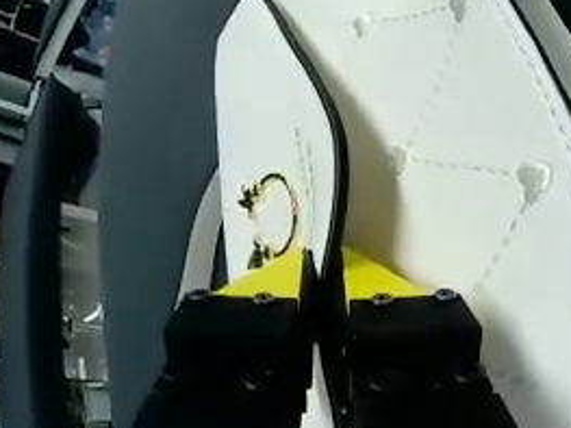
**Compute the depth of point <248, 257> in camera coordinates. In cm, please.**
Around 15.5 cm

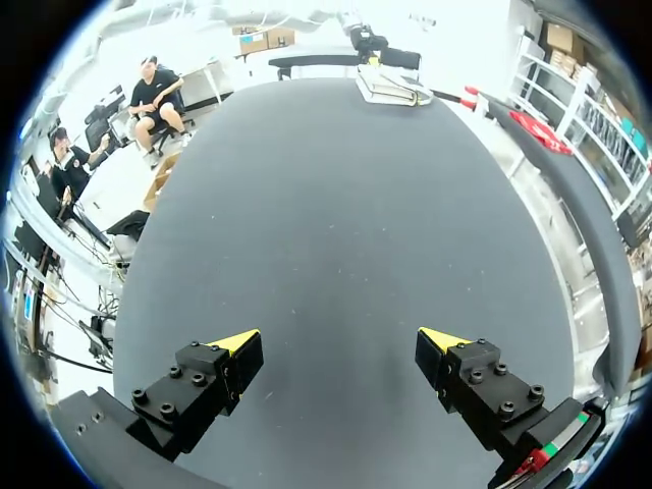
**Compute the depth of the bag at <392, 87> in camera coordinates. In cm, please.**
Around 42.7 cm

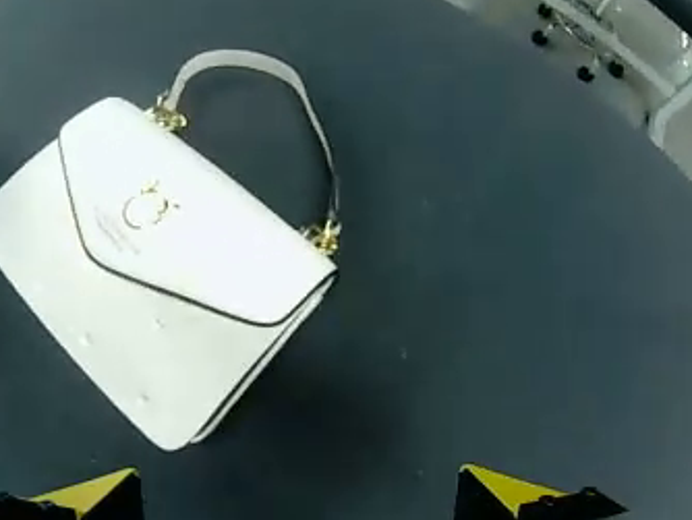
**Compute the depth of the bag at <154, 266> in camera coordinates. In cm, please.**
Around 20.7 cm

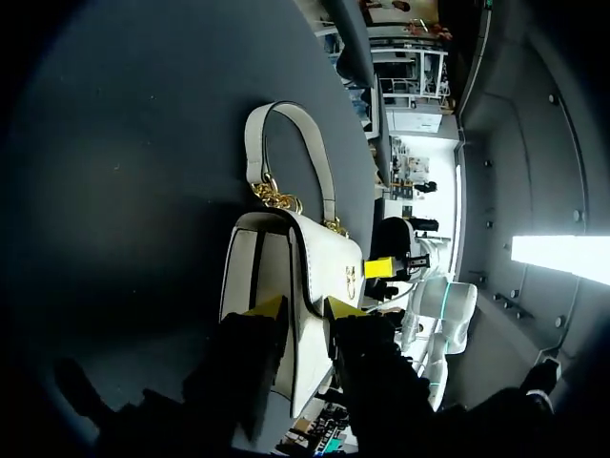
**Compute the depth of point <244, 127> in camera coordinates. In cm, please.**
Around 12.6 cm

